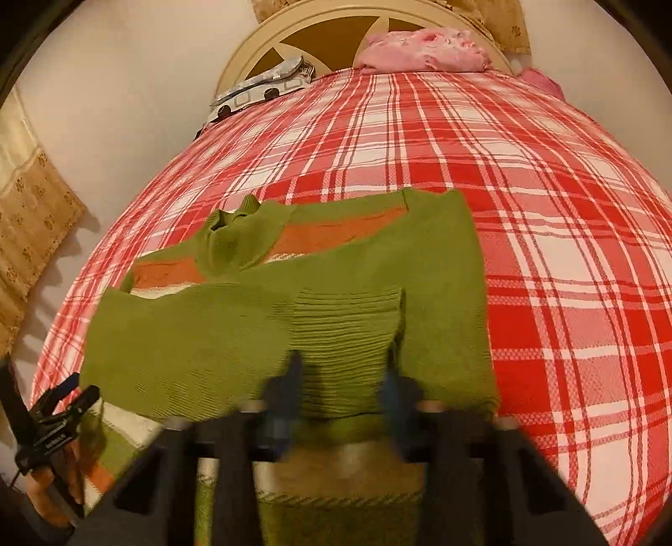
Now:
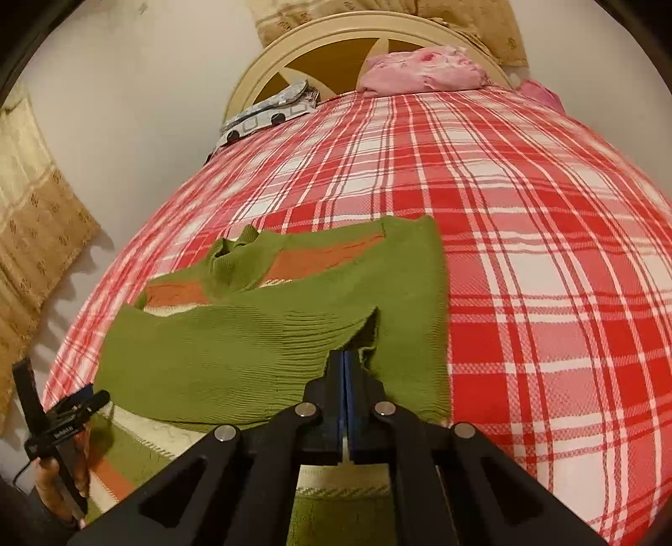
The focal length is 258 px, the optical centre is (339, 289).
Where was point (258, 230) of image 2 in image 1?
[259, 200]
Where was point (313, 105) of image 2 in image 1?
[308, 81]
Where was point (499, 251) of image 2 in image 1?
[525, 232]
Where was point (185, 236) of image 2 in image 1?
[176, 210]
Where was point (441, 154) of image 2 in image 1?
[454, 130]
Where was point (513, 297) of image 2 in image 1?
[543, 280]
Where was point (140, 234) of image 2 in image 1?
[127, 212]
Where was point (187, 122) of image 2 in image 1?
[177, 98]
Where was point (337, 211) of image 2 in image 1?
[348, 181]
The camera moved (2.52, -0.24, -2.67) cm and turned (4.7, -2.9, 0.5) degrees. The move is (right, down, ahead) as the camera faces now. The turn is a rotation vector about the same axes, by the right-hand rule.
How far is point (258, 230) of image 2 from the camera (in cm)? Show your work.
Same point in image 1: (259, 200)
Lens distortion: too large to triangulate
Depth by eye ≈ 32.9 cm
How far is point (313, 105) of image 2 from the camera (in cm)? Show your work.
Same point in image 1: (308, 81)
Lens distortion: too large to triangulate
Depth by eye ≈ 111.1 cm
